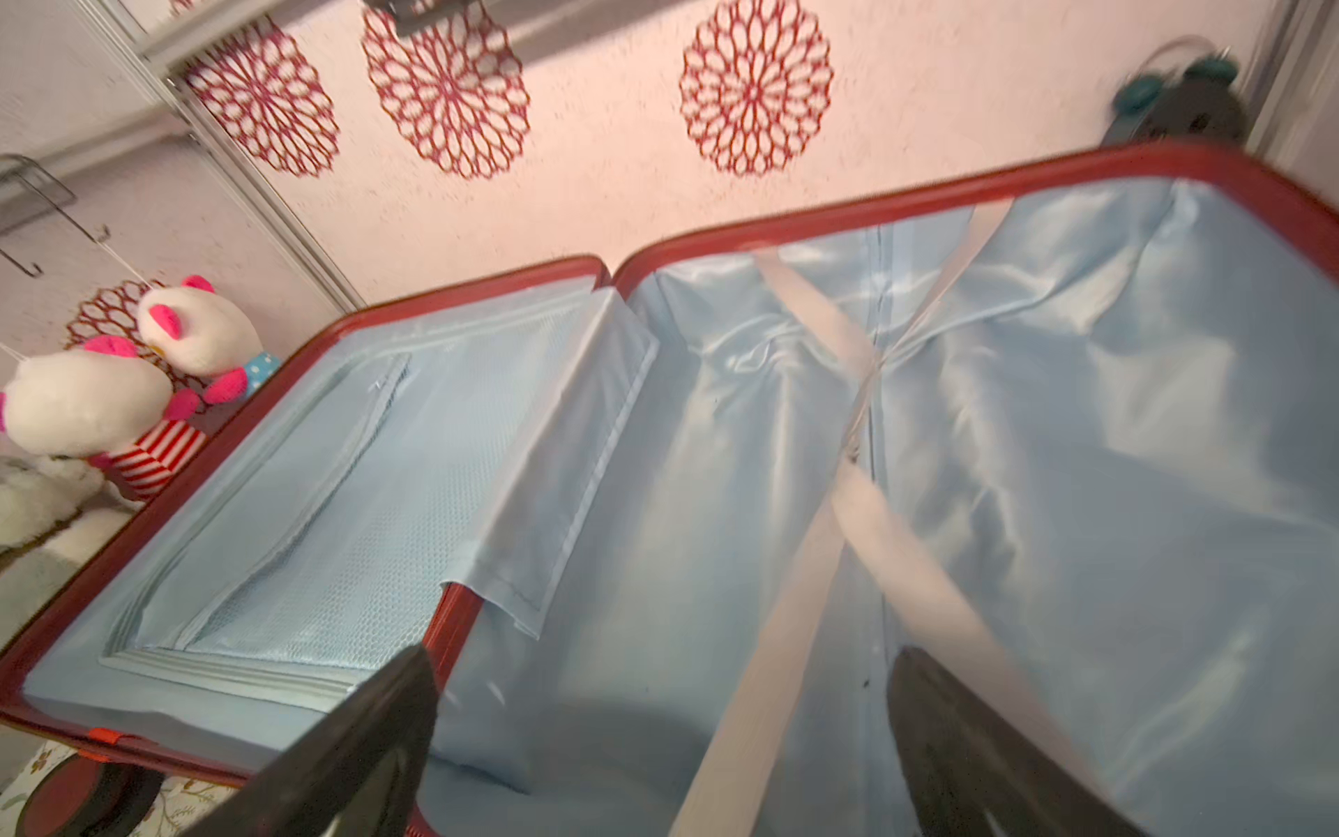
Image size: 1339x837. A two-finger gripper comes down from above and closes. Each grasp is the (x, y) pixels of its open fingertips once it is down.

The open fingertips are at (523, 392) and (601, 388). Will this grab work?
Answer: Yes

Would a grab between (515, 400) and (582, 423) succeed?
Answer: Yes

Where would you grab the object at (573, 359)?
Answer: [[525, 409], [581, 401]]

